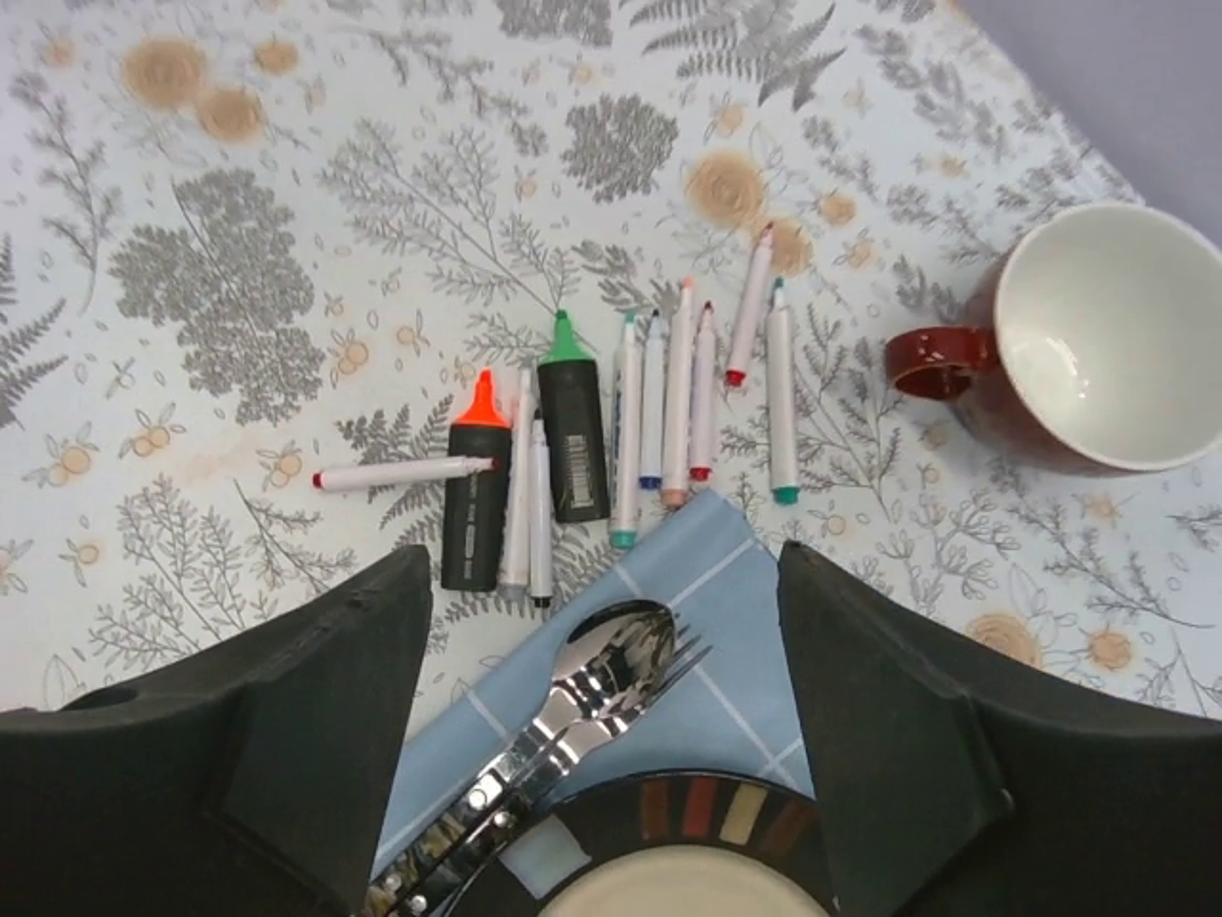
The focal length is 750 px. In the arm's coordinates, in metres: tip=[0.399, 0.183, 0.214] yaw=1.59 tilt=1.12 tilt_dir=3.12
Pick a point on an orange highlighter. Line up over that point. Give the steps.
Orange highlighter: pixel (472, 524)
Where the gripper would land: (576, 611)
Error right in the image ≈ -0.046 m
Error up in the image ≈ 0.037 m
Image right, in the arm's axes = (cos(yaw), sin(yaw)) = (cos(1.59), sin(1.59)) = (-0.019, 1.000)
Image up, in the arm's axes = (-sin(yaw), cos(yaw)) = (-1.000, -0.019)
Move = error right × image right + error up × image up = -0.046 × (-0.019, 1.000) + 0.037 × (-1.000, -0.019) = (-0.036, -0.047) m
New position = tip + move = (0.399, 0.183) + (-0.036, -0.047) = (0.363, 0.136) m
Length of the move = √((-0.036)² + (-0.047)²) = 0.059 m
Lined up before moving (within 0.02 m)? 0.059 ≥ 0.02, so no
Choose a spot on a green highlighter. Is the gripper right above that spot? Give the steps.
Green highlighter: pixel (569, 400)
Where the gripper would land: (576, 611)
Error right in the image ≈ -0.005 m
Error up in the image ≈ 0.093 m
Image right, in the arm's axes = (cos(yaw), sin(yaw)) = (cos(1.59), sin(1.59)) = (-0.019, 1.000)
Image up, in the arm's axes = (-sin(yaw), cos(yaw)) = (-1.000, -0.019)
Move = error right × image right + error up × image up = -0.005 × (-0.019, 1.000) + 0.093 × (-1.000, -0.019) = (-0.093, -0.007) m
New position = tip + move = (0.399, 0.183) + (-0.093, -0.007) = (0.306, 0.176) m
Length of the move = √((-0.093)² + (-0.007)²) = 0.093 m
Lined up (within 0.02 m)? 0.093 ≥ 0.02, so no
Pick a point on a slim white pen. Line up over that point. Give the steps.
Slim white pen: pixel (760, 262)
Where the gripper would land: (576, 611)
Error right in the image ≈ 0.087 m
Error up in the image ≈ 0.167 m
Image right, in the arm's axes = (cos(yaw), sin(yaw)) = (cos(1.59), sin(1.59)) = (-0.019, 1.000)
Image up, in the arm's axes = (-sin(yaw), cos(yaw)) = (-1.000, -0.019)
Move = error right × image right + error up × image up = 0.087 × (-0.019, 1.000) + 0.167 × (-1.000, -0.019) = (-0.169, 0.084) m
New position = tip + move = (0.399, 0.183) + (-0.169, 0.084) = (0.230, 0.267) m
Length of the move = √((-0.169)² + 0.084²) = 0.189 m
Lined up before moving (within 0.02 m)? 0.189 ≥ 0.02, so no
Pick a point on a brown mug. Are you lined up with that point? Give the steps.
Brown mug: pixel (1079, 363)
Where the gripper would land: (576, 611)
Error right in the image ≈ 0.232 m
Error up in the image ≈ 0.114 m
Image right, in the arm's axes = (cos(yaw), sin(yaw)) = (cos(1.59), sin(1.59)) = (-0.019, 1.000)
Image up, in the arm's axes = (-sin(yaw), cos(yaw)) = (-1.000, -0.019)
Move = error right × image right + error up × image up = 0.232 × (-0.019, 1.000) + 0.114 × (-1.000, -0.019) = (-0.118, 0.230) m
New position = tip + move = (0.399, 0.183) + (-0.118, 0.230) = (0.281, 0.413) m
Length of the move = √((-0.118)² + 0.230²) = 0.259 m
Lined up (within 0.02 m)? 0.259 ≥ 0.02, so no
